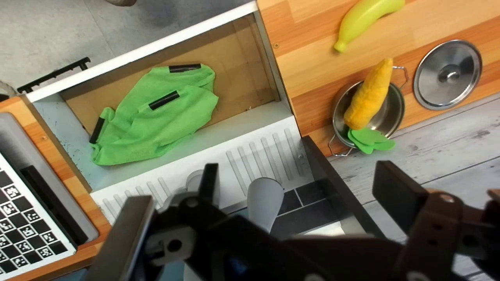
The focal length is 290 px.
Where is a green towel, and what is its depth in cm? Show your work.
Pixel: (143, 131)
Endpoints: (93, 161), (212, 70)
Apparent span = √((212 - 93)² + (161 - 70)²) = 150 px
Physical span ≈ 24.9 cm
Distance = focal length · physical span / apparent span = 290 · 24.9 / 150 = 48.1 cm
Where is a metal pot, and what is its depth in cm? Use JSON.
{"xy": [386, 120], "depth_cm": 38.7}
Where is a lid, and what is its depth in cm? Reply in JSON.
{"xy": [448, 69], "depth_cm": 37.9}
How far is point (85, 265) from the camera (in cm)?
48.6
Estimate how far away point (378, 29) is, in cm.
34.9
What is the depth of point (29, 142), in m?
0.394
